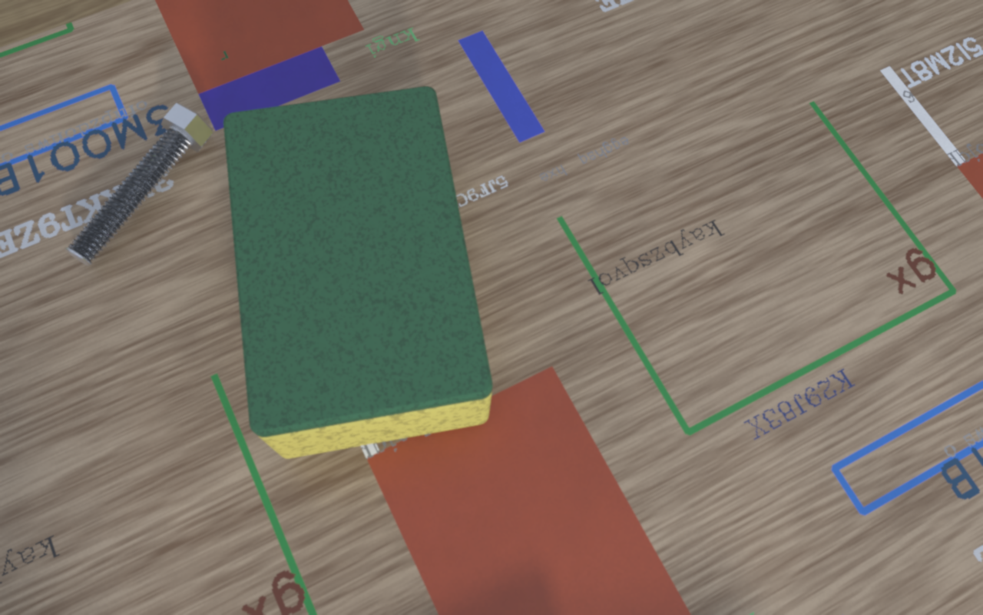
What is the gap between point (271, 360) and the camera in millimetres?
232

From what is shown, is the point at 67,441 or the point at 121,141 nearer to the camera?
the point at 67,441

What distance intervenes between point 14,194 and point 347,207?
134 mm

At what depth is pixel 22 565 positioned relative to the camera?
248mm

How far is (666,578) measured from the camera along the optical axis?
25.3 cm

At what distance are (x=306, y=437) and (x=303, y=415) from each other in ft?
0.045

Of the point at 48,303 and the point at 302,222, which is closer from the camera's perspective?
the point at 302,222

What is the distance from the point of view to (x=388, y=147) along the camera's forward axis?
258mm

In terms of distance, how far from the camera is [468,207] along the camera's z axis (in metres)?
0.296

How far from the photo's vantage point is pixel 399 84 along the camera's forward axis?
1.029ft

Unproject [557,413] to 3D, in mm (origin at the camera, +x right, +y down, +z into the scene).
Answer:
(22, 35, 270)

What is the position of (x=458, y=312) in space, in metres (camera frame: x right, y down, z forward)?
(-0.010, 0.001, 0.239)

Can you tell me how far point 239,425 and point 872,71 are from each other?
10.81 inches

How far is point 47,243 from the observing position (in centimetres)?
28.6

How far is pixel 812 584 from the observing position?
0.254 meters

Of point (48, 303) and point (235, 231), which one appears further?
point (48, 303)

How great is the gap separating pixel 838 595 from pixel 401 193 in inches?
7.27
